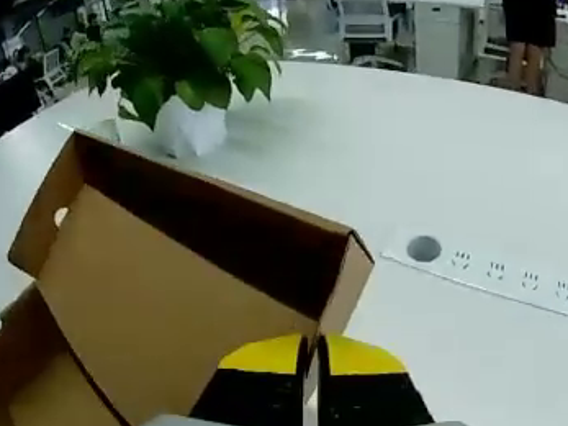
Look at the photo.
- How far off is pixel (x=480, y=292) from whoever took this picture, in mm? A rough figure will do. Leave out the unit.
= 308
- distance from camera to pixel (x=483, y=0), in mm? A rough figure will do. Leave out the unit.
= 2123
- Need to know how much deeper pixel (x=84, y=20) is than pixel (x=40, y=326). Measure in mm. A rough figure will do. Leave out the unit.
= 4357
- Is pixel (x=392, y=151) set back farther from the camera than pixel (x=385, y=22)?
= nope
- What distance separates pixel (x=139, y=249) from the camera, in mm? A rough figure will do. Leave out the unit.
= 226
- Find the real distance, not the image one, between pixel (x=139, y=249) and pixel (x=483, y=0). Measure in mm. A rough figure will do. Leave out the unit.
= 3123
